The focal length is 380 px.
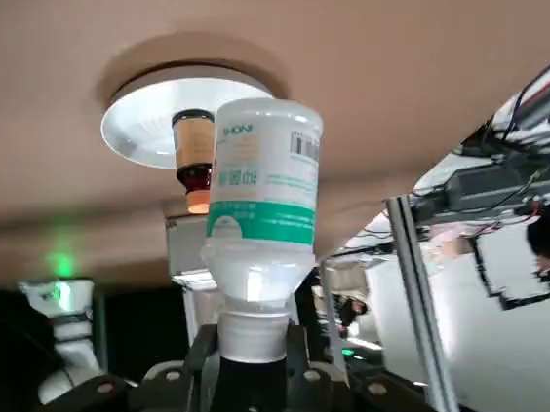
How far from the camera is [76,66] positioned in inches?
11.92

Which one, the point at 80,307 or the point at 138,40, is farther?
the point at 80,307

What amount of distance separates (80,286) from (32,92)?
1.107m

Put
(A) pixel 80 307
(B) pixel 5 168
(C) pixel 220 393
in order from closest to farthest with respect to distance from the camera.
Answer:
(C) pixel 220 393 < (B) pixel 5 168 < (A) pixel 80 307

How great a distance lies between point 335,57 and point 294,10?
0.247 feet

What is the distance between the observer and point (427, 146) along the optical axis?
1.953 ft

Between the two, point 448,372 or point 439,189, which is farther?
point 439,189

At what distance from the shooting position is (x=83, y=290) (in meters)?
1.272

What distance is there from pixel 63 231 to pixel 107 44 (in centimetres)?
54.4

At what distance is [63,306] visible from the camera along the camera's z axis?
1.216 metres

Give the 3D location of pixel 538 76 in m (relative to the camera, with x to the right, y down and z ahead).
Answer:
(0.303, -0.149, 0.438)

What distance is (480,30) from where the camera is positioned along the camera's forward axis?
1.117 feet

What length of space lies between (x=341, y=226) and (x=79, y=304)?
35.60 inches

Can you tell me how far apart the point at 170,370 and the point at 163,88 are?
286mm

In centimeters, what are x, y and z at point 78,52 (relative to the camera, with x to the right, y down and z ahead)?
(-14.9, -11.7, 28.9)

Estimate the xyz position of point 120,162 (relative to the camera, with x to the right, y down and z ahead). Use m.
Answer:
(-0.196, -0.055, 0.479)

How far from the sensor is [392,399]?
94mm

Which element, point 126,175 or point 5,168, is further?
point 126,175

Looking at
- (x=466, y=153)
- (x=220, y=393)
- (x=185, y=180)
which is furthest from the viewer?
(x=466, y=153)

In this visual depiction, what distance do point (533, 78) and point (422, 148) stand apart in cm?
18.0

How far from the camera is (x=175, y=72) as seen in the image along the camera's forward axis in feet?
1.032

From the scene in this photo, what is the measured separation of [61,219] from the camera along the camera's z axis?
2.154 ft

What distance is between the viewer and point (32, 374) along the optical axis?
3.779ft
